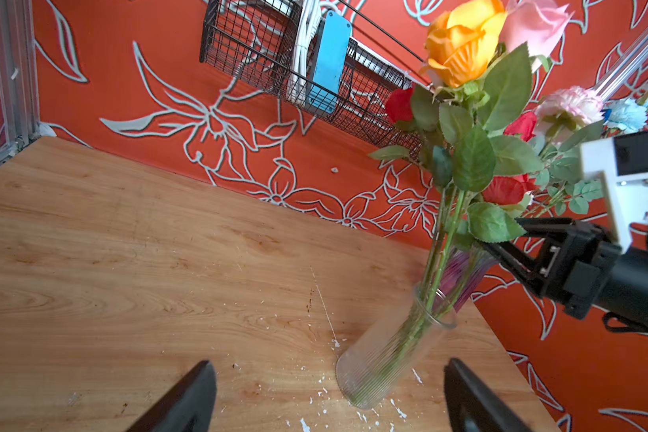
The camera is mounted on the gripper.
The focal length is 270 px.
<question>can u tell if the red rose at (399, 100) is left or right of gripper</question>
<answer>Right</answer>
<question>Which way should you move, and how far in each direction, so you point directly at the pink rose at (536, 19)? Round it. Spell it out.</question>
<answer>Right: nineteen centimetres, up: thirteen centimetres</answer>
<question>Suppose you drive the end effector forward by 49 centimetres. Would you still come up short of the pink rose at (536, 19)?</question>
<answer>No</answer>
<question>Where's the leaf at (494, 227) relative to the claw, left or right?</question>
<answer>Right</answer>
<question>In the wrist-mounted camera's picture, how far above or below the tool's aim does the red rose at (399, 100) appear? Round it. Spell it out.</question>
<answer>Up: six centimetres</answer>
